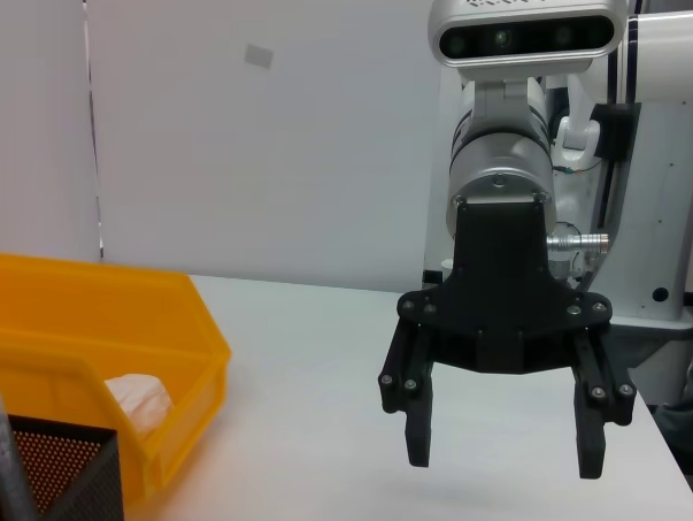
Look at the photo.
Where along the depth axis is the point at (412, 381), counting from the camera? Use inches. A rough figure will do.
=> 13 inches.
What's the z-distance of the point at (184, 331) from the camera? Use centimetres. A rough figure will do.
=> 52 centimetres.
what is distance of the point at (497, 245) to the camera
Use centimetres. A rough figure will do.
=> 33 centimetres.
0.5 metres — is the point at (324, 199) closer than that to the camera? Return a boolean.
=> False
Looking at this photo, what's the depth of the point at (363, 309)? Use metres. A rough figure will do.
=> 0.77 metres.
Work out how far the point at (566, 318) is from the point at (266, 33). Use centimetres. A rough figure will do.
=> 56 centimetres.
